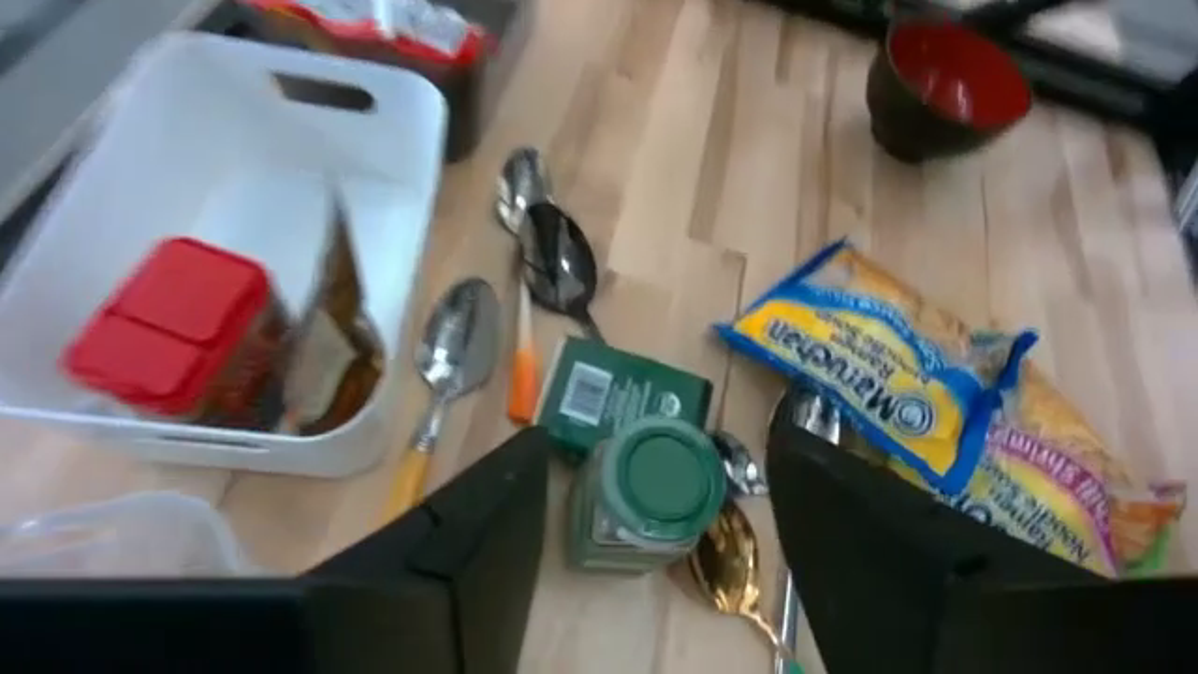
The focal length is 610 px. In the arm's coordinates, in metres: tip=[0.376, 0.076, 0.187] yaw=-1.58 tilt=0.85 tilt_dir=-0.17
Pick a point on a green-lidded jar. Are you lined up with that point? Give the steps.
Green-lidded jar: at (644, 491)
Where the gripper would land, going straight down: (550, 582)
Error right in the picture ≈ 0.021 m
Error up in the picture ≈ 0.017 m
Picture right, in the arm's axes = (cos(yaw), sin(yaw)) = (cos(-1.58), sin(-1.58)) = (-0.009, -1.000)
Picture up, in the arm's axes = (-sin(yaw), cos(yaw)) = (1.000, -0.009)
Move = error right · picture right + error up · picture up = 0.021 · (-0.009, -1.000) + 0.017 · (1.000, -0.009) = (0.017, -0.021) m
New position = tip + move = (0.376, 0.076) + (0.017, -0.021) = (0.393, 0.055) m
Length of the move = √(0.017² + (-0.021)²) = 0.027 m
Lined up (within 0.02 m)? 0.027 ≥ 0.02, so no
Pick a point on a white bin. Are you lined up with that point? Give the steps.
White bin: at (375, 113)
Where the gripper would land, going straight down: (550, 582)
Error right in the picture ≈ -0.110 m
Error up in the picture ≈ 0.229 m
Picture right, in the arm's axes = (cos(yaw), sin(yaw)) = (cos(-1.58), sin(-1.58)) = (-0.009, -1.000)
Picture up, in the arm's axes = (-sin(yaw), cos(yaw)) = (1.000, -0.009)
Move = error right · picture right + error up · picture up = -0.110 · (-0.009, -1.000) + 0.229 · (1.000, -0.009) = (0.230, 0.108) m
New position = tip + move = (0.376, 0.076) + (0.230, 0.108) = (0.606, 0.184) m
Length of the move = √(0.230² + 0.108²) = 0.254 m
Lined up (within 0.02 m)? 0.254 ≥ 0.02, so no
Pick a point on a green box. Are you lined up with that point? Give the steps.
Green box: at (598, 392)
Where the gripper would land, going straight down: (550, 582)
Error right in the picture ≈ 0.016 m
Error up in the picture ≈ 0.084 m
Picture right, in the arm's axes = (cos(yaw), sin(yaw)) = (cos(-1.58), sin(-1.58)) = (-0.009, -1.000)
Picture up, in the arm's axes = (-sin(yaw), cos(yaw)) = (1.000, -0.009)
Move = error right · picture right + error up · picture up = 0.016 · (-0.009, -1.000) + 0.084 · (1.000, -0.009) = (0.084, -0.017) m
New position = tip + move = (0.376, 0.076) + (0.084, -0.017) = (0.460, 0.059) m
Length of the move = √(0.084² + (-0.017)²) = 0.086 m
Lined up (within 0.02 m)? 0.086 ≥ 0.02, so no
